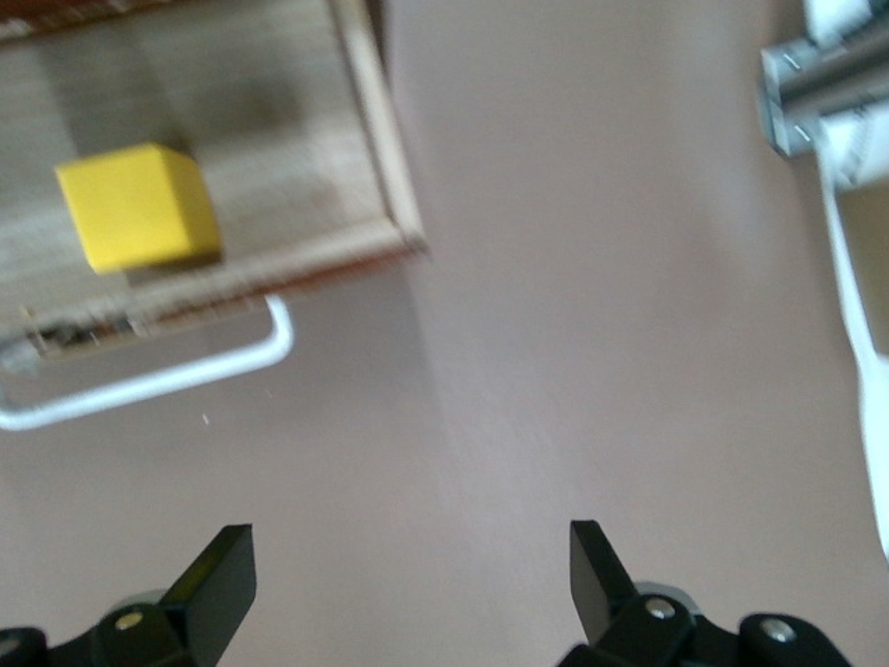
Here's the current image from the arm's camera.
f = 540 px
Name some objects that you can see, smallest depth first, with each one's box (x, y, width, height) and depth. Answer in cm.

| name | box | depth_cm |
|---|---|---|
| yellow cube | [56, 143, 163, 131] | 19.2 |
| wooden drawer | [0, 0, 424, 354] | 29.8 |
| metal bracket | [758, 14, 131, 143] | 42.0 |

